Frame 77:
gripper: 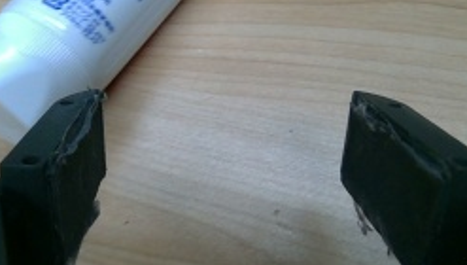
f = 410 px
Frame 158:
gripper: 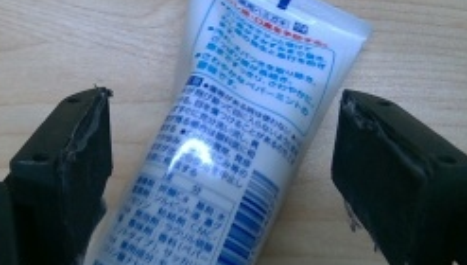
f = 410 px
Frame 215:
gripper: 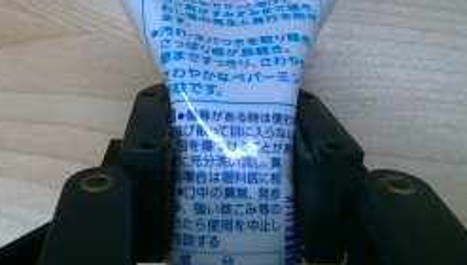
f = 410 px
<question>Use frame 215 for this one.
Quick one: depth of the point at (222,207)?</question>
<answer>Approximately 0.083 metres.</answer>
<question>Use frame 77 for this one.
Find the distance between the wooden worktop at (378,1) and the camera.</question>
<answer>Approximately 0.164 metres.</answer>
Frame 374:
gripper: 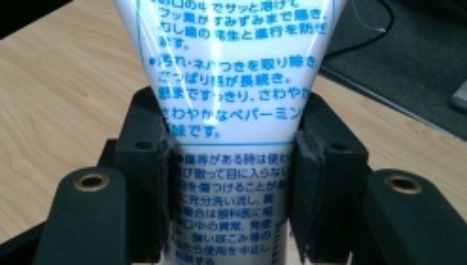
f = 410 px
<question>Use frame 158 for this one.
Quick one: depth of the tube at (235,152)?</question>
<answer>Approximately 0.102 metres.</answer>
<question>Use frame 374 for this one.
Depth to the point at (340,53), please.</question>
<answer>Approximately 1.446 metres.</answer>
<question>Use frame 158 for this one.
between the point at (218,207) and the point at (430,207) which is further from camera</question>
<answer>The point at (218,207).</answer>
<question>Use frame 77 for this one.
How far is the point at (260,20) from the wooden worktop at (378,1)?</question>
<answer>Approximately 0.047 metres.</answer>
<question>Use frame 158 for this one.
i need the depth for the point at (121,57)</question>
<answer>Approximately 0.138 metres.</answer>
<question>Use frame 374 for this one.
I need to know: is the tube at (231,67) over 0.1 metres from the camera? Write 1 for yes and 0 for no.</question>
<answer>0</answer>
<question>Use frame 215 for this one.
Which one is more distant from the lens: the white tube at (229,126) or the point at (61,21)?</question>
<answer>The point at (61,21).</answer>
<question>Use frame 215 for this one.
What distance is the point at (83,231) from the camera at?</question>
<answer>Approximately 0.060 metres.</answer>
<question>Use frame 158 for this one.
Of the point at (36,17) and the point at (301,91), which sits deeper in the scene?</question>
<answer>The point at (36,17).</answer>
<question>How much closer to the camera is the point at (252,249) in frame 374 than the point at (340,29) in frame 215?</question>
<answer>0.038 metres.</answer>
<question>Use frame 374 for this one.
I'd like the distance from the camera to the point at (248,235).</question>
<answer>Approximately 0.093 metres.</answer>
